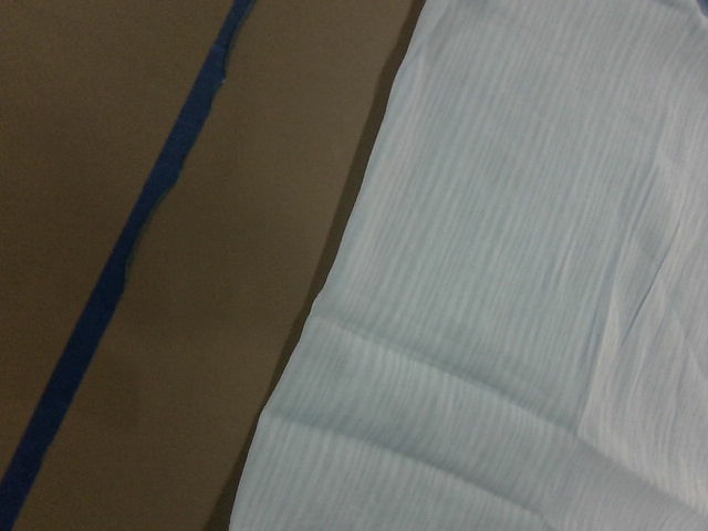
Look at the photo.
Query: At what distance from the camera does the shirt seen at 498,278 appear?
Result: approximately 24.1 cm
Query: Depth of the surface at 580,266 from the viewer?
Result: approximately 25.5 cm
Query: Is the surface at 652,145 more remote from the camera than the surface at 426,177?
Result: yes
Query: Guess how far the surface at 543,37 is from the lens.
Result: approximately 25.4 cm
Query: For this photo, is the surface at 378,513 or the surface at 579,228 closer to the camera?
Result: the surface at 378,513
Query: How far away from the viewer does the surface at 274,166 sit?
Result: approximately 21.1 cm
